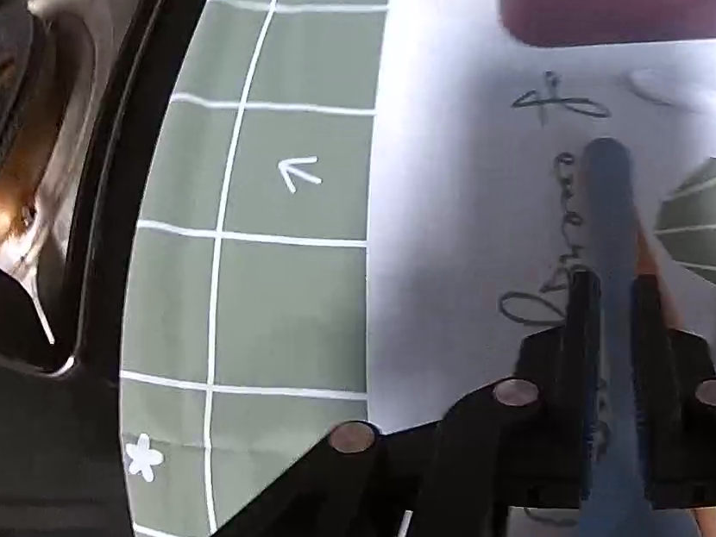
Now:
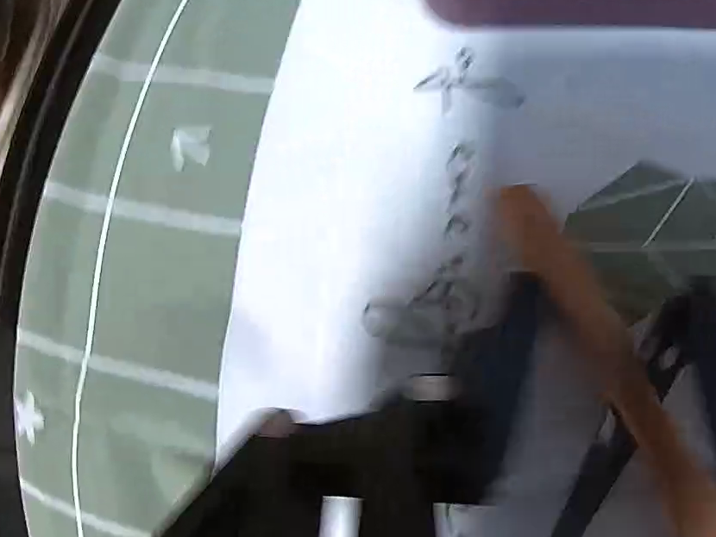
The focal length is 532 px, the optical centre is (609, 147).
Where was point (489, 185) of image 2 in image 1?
[592, 186]
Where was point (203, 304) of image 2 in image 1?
[335, 317]
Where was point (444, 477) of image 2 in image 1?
on the gripper
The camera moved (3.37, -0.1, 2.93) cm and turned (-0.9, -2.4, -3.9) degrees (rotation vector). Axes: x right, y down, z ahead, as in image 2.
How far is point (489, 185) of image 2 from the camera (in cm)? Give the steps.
In image 1: (592, 186)
Lens distortion: small
Without the rotation = (592, 186) rotated by (0.9, 2.4, 3.9) degrees = (612, 177)
Shift in x = 612 - 489 = 123 px
Pixels from centre = 612 - 609 = 3 px
Depth = (focal length × move right - pixels from centre × move ahead) / shift = (532 × 3.37 - 3 × 2.93) / 123 = (1792.84 - 8.79) / 123 = 1784.05 / 123 = 14.5 cm
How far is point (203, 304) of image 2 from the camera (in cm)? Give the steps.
In image 1: (335, 317)
Lens distortion: too large to triangulate
Depth ≈ 10.8 cm
